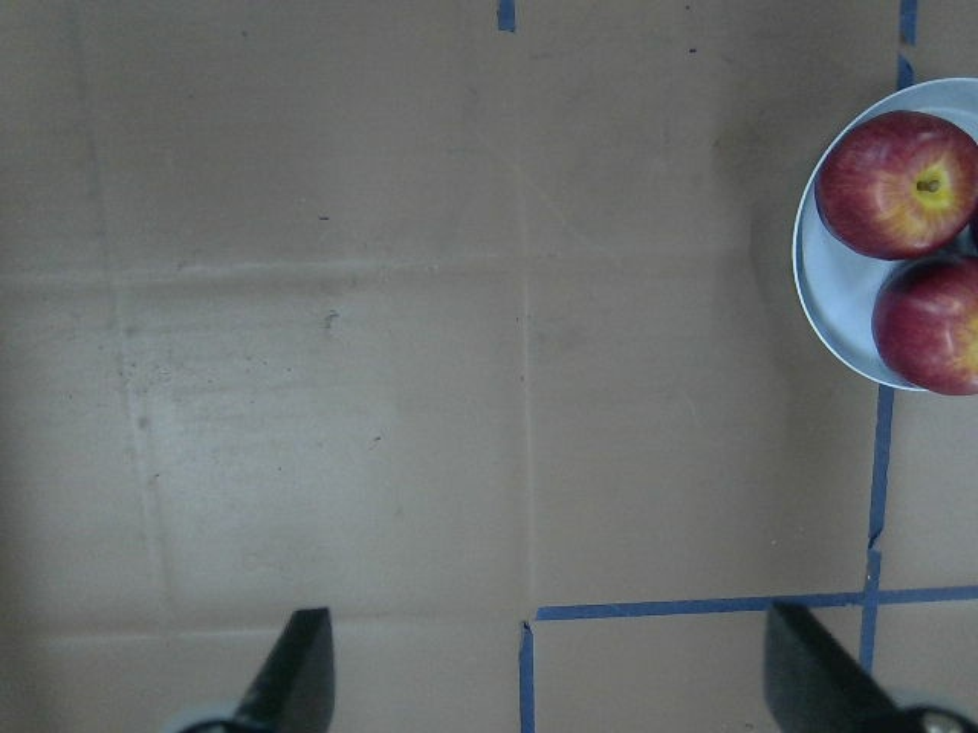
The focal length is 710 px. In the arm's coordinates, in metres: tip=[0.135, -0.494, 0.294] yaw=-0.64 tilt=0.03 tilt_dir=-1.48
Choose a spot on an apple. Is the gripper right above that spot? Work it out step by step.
Apple: at (897, 182)
Going straight down, the gripper lands at: (505, 401)
Offset right in the picture ≈ 0.200 m
Offset up in the picture ≈ 0.123 m
Picture right, in the arm's axes = (cos(yaw), sin(yaw)) = (cos(-0.64), sin(-0.64)) = (0.802, -0.597)
Picture up, in the arm's axes = (-sin(yaw), cos(yaw)) = (0.597, 0.802)
Move = offset right × picture right + offset up × picture up = 0.200 × (0.802, -0.597) + 0.123 × (0.597, 0.802) = (0.234, -0.021) m
Goal = tip + move = (0.135, -0.494) + (0.234, -0.021) = (0.369, -0.515) m
Distance to move = √(0.234² + (-0.021)²) = 0.235 m
Lined up (within 0.02 m)? 0.235 ≥ 0.02, so no
